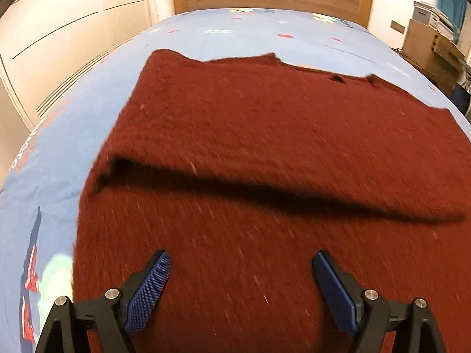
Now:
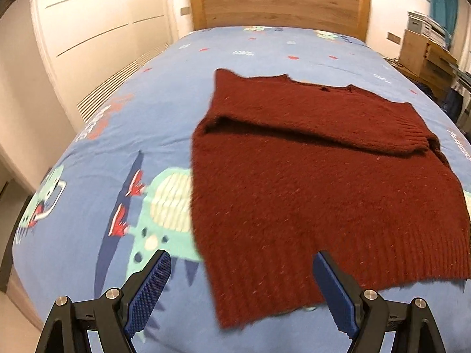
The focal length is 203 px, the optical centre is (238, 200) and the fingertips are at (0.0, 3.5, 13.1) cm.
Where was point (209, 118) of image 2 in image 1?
[101, 158]
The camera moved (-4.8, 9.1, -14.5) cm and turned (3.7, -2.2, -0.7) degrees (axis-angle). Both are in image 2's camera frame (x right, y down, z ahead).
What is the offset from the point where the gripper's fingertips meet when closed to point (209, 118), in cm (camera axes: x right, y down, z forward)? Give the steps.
In image 1: (101, 158)
Lens distortion: too large to triangulate
Depth ≈ 26.2 cm
Right of the camera ≈ -4.1 cm
Down from the camera ≈ -11.3 cm
From the fingertips = (right, down, depth) − fingertips = (-4.1, -11.3, 26.2) − (0.0, 3.5, 13.1) = (-4.1, -14.8, 13.1) cm
Between the fingers? no
